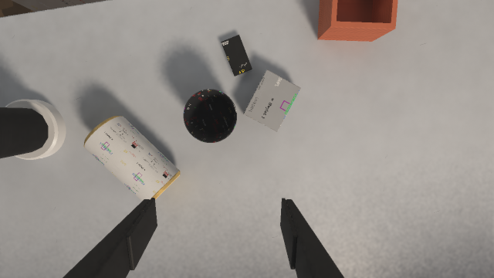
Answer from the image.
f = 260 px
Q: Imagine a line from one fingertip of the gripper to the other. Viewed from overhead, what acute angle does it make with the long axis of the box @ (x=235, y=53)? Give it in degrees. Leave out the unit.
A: 68
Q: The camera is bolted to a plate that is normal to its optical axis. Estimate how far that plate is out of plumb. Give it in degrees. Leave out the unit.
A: 84
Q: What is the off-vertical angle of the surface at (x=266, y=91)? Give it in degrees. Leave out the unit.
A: 90
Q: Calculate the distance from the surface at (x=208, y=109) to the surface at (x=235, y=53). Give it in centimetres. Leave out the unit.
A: 9
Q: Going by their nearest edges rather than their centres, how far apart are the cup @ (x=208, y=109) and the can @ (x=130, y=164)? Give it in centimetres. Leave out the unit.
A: 6
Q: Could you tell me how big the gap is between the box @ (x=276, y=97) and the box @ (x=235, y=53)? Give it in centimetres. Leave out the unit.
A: 2
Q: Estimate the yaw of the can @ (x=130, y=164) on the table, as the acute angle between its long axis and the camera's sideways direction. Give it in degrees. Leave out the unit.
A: 45
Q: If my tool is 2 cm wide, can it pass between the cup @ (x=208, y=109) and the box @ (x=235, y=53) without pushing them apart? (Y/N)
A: Y.
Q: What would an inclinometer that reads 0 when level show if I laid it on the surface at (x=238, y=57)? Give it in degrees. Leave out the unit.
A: 0
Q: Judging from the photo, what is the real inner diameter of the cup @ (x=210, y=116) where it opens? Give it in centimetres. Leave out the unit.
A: 7
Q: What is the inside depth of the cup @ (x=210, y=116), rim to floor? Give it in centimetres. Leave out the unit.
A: 7
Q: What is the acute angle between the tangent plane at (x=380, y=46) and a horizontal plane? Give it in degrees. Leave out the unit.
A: 0
